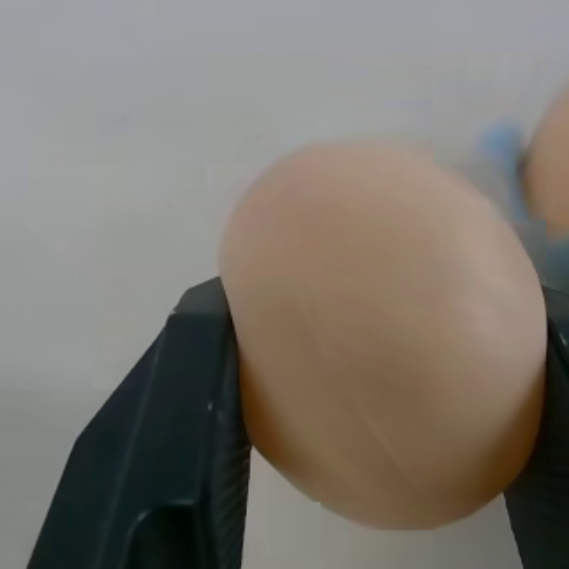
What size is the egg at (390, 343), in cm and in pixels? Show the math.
Actual size ≈ 4.2 cm
Opposite edges: (358, 143), (421, 527)
Size in pixels = √((421 − 358)² + (527 − 143)²) = 389 px
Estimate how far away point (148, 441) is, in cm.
6.2
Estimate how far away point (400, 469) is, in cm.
6.7
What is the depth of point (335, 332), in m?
0.069
